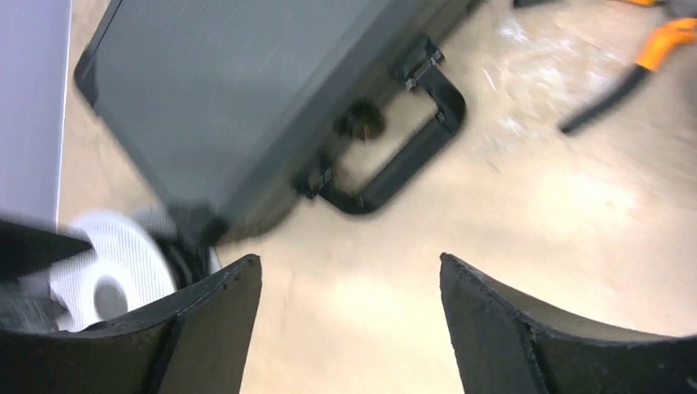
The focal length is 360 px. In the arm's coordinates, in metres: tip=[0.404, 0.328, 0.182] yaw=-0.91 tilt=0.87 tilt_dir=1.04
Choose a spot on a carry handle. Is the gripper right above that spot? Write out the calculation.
Carry handle: at (419, 74)
Spot straight below the gripper: (432, 228)
Error right in the image ≈ 0.000 m
Error up in the image ≈ 0.115 m
Image right, in the arm's axes = (cos(yaw), sin(yaw)) = (cos(-0.91), sin(-0.91)) = (0.614, -0.790)
Image up, in the arm's axes = (-sin(yaw), cos(yaw)) = (0.790, 0.614)
Move = error right × image right + error up × image up = 0.000 × (0.614, -0.790) + 0.115 × (0.790, 0.614) = (0.091, 0.071) m
Target = tip + move = (0.404, 0.328) + (0.091, 0.071) = (0.495, 0.399) m
Length of the move = √(0.091² + 0.071²) = 0.115 m
Lined up (within 0.02 m)? 0.115 ≥ 0.02, so no
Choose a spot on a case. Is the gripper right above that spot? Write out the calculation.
Case: at (236, 89)
Spot straight below the gripper: (432, 228)
Error right in the image ≈ -0.116 m
Error up in the image ≈ 0.102 m
Image right, in the arm's axes = (cos(yaw), sin(yaw)) = (cos(-0.91), sin(-0.91)) = (0.614, -0.790)
Image up, in the arm's axes = (-sin(yaw), cos(yaw)) = (0.790, 0.614)
Move = error right × image right + error up × image up = -0.116 × (0.614, -0.790) + 0.102 × (0.790, 0.614) = (0.009, 0.154) m
Target = tip + move = (0.404, 0.328) + (0.009, 0.154) = (0.413, 0.482) m
Length of the move = √(0.009² + 0.154²) = 0.154 m
Lined up (within 0.02 m)? 0.154 ≥ 0.02, so no
